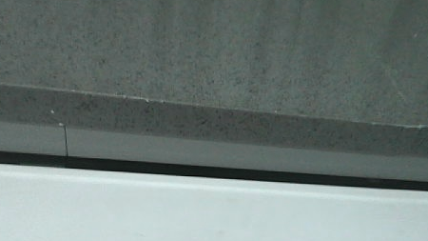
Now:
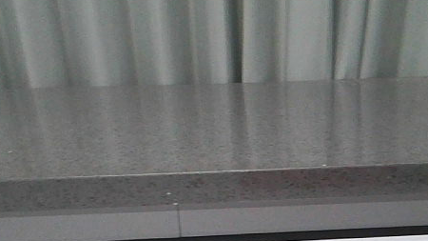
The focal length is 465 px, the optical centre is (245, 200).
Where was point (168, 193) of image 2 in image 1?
[52, 112]
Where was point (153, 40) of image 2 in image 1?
out of view
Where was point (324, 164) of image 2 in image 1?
[244, 103]
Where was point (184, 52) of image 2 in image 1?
out of view
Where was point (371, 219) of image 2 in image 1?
[283, 164]
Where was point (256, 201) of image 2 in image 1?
[160, 133]
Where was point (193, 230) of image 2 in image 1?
[84, 150]
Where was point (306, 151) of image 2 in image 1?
[227, 78]
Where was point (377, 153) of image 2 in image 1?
[303, 95]
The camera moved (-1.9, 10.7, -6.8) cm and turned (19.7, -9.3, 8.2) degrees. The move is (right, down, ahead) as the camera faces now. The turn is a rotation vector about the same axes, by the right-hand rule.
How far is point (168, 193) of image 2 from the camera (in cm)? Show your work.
Match in image 1: (52, 112)
Lens distortion: small
Without the rotation = (52, 112) rotated by (-19.7, 9.3, -8.2) degrees = (137, 296)
Disparity in y = 296 - 193 = 103 px
Pixels from centre = 296 - 200 = 96 px
Depth = (focal length * move down - pixels from centre * move ahead) / disparity = (465 * 10.7 - 96 * (-6.8)) / 103 = (4975.5 - (-652.8)) / 103 = 5628.3 / 103 = 54.6 cm
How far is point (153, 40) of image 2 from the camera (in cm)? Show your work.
Match in image 1: out of view, so can't triangulate
Estimated depth: about 102.0 cm
